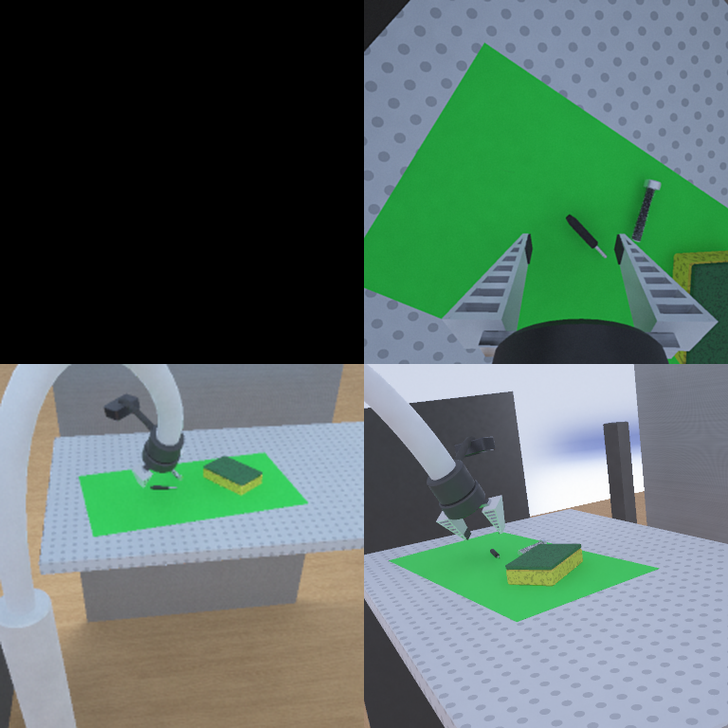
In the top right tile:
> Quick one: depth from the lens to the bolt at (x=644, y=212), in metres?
I'd estimate 0.162 m.
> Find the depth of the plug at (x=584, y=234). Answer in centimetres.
Around 16.4 cm.
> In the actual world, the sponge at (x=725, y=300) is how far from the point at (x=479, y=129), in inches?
It's about 11.3 in.
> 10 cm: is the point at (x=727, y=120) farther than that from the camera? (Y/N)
Y
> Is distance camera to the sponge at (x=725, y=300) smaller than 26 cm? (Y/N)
Y
